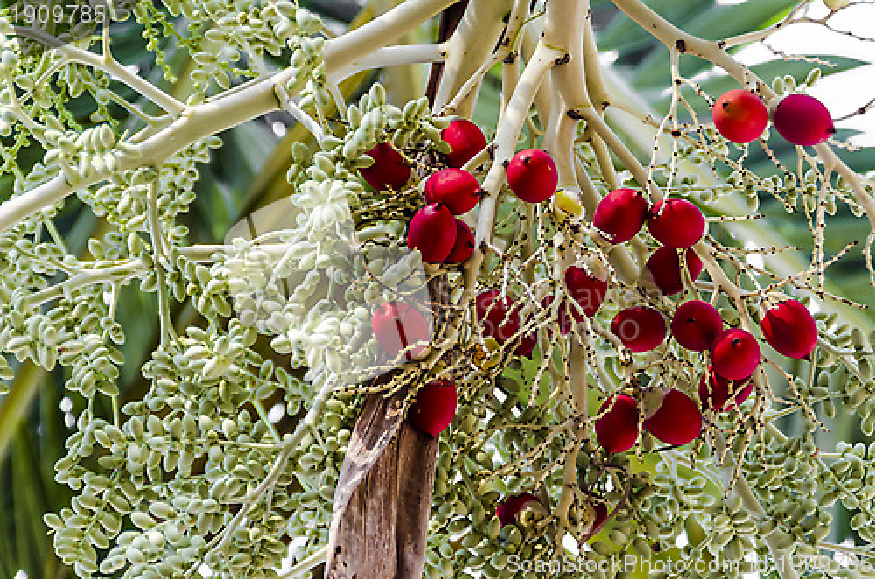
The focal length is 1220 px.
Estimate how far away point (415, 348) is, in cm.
55.6
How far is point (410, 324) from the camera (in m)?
0.554
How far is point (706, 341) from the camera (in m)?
0.592
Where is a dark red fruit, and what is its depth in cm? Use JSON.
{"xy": [454, 189], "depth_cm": 54.7}
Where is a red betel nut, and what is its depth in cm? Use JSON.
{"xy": [790, 329], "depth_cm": 59.7}
